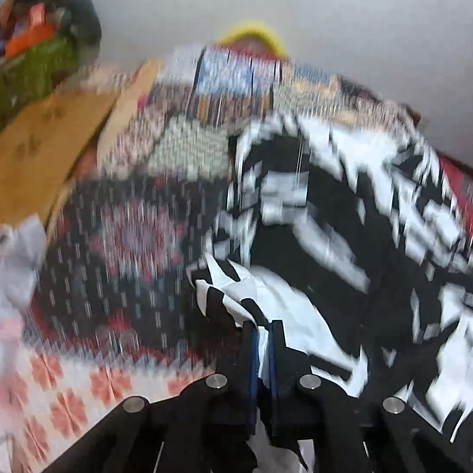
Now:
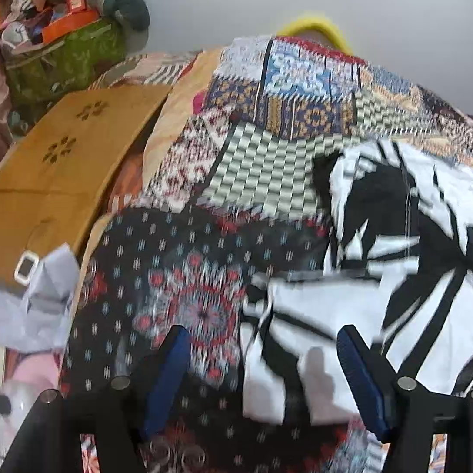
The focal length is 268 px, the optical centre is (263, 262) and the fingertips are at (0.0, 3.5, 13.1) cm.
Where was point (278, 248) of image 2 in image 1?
[196, 193]
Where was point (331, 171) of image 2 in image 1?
[238, 138]
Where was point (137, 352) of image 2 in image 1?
[91, 267]
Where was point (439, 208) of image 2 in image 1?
[329, 160]
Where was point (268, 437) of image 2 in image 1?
[187, 319]
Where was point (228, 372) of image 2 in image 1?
[157, 276]
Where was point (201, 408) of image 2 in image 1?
[136, 304]
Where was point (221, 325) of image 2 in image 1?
[152, 244]
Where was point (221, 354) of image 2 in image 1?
[152, 263]
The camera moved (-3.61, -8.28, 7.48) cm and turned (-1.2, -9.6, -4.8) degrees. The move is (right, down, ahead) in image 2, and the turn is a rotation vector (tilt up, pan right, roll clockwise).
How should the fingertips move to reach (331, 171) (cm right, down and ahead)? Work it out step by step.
Match in image 1: (238, 138)
Lens distortion: too large to triangulate
Depth ~ 27.5 cm
Right of the camera ~ 7.5 cm
Down from the camera ~ -10.0 cm
From the fingertips = (right, down, depth) - fingertips = (7.5, -10.0, 27.5) - (0.0, 3.5, 13.1) = (7.5, -13.5, 14.4) cm
Between the fingers? no
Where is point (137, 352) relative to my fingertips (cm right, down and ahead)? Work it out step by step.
Match in image 1: (91, 267)
Lens distortion: too large to triangulate
Depth ~ 18.0 cm
Right of the camera ~ -9.6 cm
Down from the camera ~ 6.8 cm
From the fingertips = (right, down, depth) - fingertips = (-9.6, 6.8, 18.0) - (0.0, 3.5, 13.1) = (-9.6, 3.3, 4.9) cm
Between the fingers? no
